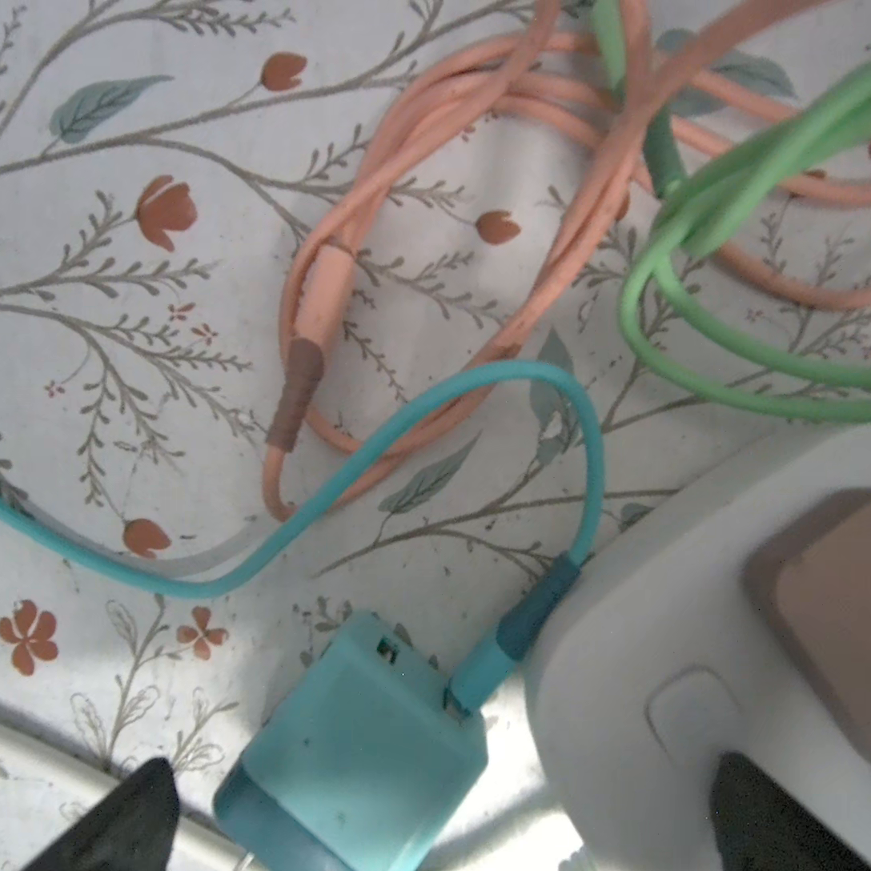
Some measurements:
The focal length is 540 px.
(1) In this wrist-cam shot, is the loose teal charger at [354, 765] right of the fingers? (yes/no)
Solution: no
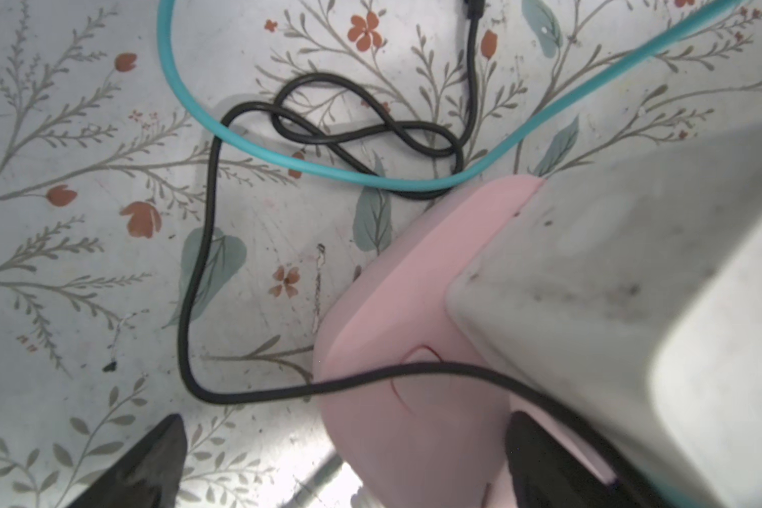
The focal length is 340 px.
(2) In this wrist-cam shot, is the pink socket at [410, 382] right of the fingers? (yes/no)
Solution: yes
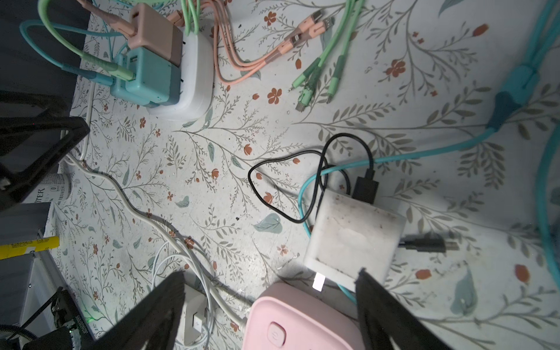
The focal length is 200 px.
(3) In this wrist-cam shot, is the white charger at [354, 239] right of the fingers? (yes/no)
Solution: yes
